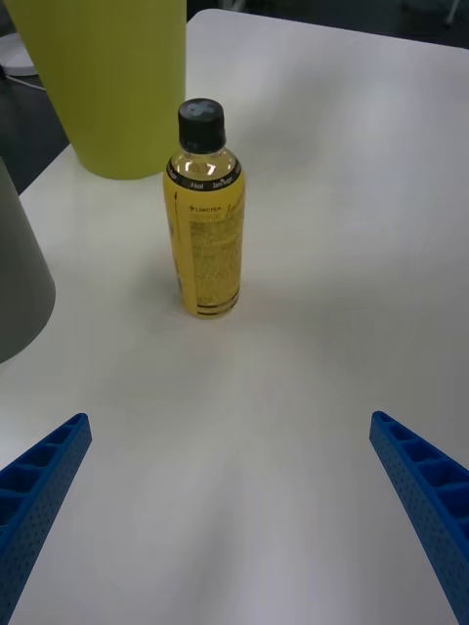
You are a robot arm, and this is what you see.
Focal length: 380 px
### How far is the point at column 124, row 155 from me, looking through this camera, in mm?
I'd say 490 millimetres.

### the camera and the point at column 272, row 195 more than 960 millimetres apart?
Nope.

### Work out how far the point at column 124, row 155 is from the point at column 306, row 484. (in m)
Best guess: 0.434 metres.

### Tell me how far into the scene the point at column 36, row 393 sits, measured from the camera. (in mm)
350 millimetres.

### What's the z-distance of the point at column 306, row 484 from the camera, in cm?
About 31.1 centimetres from the camera.

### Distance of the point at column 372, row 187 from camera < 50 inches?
Yep.

